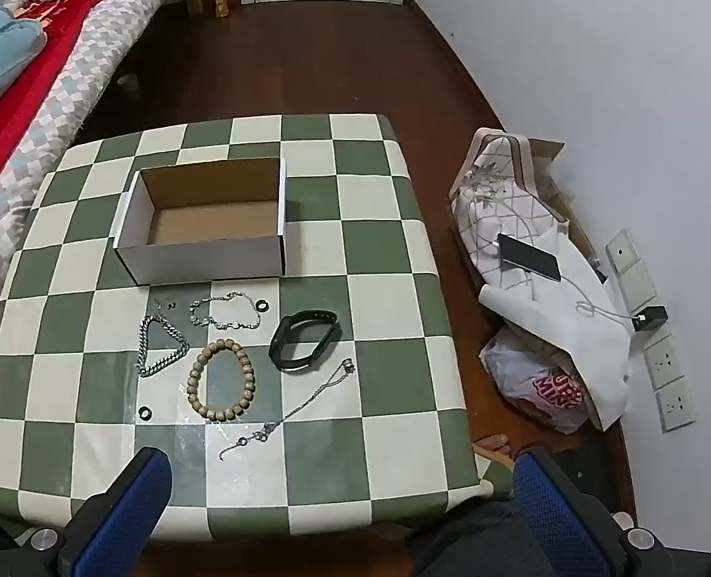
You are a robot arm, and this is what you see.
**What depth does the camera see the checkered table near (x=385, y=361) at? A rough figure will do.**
About 40 cm.

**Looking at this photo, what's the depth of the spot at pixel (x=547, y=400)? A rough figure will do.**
I'd estimate 70 cm.

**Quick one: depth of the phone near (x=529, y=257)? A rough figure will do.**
I'd say 79 cm.

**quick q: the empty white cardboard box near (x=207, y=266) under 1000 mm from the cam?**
Yes

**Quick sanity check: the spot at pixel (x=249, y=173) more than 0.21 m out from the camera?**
Yes

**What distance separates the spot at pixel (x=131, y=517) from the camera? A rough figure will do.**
That's 7 cm.

